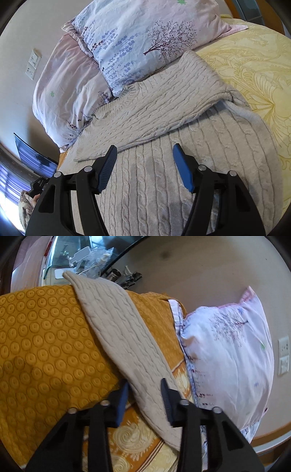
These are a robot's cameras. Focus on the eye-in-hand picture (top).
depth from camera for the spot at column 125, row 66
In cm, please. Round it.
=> 26 centimetres
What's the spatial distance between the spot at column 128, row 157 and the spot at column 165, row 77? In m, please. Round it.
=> 0.17 metres
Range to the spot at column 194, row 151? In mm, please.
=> 106 millimetres
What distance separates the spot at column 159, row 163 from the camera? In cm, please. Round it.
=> 13 centimetres
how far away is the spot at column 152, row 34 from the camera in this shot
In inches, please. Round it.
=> 8 inches
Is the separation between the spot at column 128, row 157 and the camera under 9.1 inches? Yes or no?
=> yes
